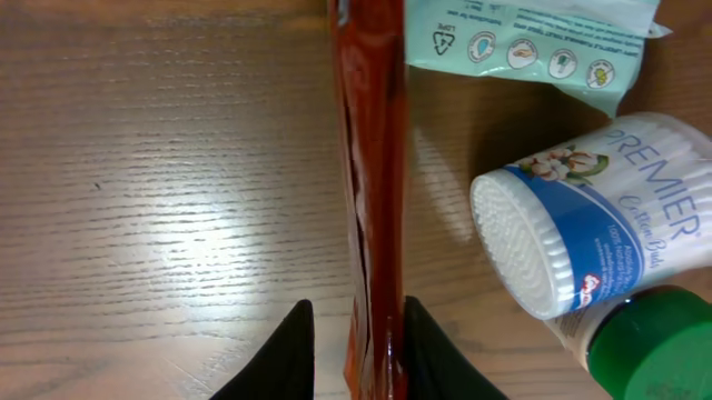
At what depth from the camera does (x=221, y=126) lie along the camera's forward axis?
0.17 metres

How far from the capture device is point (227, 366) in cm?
22.9

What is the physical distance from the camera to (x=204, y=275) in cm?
20.0

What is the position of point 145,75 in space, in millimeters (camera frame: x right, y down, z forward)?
(-91, -54, 157)

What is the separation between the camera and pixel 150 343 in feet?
0.70

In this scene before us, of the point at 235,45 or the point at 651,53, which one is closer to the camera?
the point at 235,45

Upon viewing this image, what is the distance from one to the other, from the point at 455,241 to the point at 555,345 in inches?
5.47

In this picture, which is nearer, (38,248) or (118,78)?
(118,78)

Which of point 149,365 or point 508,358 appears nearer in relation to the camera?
point 149,365

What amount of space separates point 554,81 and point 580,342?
0.14 m

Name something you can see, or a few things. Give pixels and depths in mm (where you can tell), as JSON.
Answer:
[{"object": "green-capped bottle", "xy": [656, 345], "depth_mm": 160}, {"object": "thin red packet", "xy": [373, 167]}, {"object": "pale green packet", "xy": [523, 40], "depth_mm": 153}, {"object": "cotton-bud tub", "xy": [579, 211], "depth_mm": 145}]

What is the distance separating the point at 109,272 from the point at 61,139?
0.07 meters

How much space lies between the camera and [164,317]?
207 millimetres

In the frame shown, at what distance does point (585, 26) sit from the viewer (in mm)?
153

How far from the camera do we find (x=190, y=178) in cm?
17.9

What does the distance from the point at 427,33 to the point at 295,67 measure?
0.06 meters

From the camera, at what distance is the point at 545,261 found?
147 mm

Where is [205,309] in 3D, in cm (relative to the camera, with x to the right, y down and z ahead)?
(-8.6, 6.5, 20.9)
